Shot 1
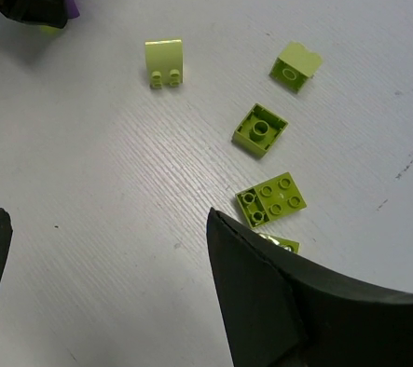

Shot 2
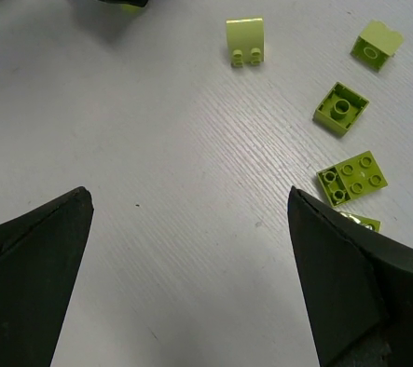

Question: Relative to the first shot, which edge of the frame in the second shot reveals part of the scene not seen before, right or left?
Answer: left

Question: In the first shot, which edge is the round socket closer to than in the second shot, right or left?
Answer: left

